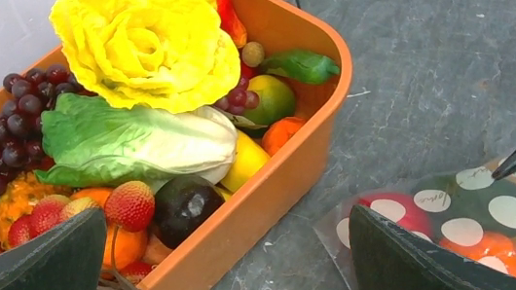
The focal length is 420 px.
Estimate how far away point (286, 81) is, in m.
0.47
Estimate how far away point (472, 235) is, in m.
0.33
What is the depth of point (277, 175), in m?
0.35
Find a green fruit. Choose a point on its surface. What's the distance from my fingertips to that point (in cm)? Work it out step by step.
Where the fingertips would meet: pixel (225, 217), depth ≈ 14.9 cm
Green fruit: pixel (277, 99), depth ≈ 45.2 cm
Forward = object depth - fingertip depth = 45.2 - 14.9 = 30.3 cm
Right of the fingertips ≈ 5.2 cm
Down from the fingertips ≈ -8.8 cm
Total distance = √(forward² + right² + down²) = √(30.3² + 5.2² + (-8.8)²) = 32.0 cm
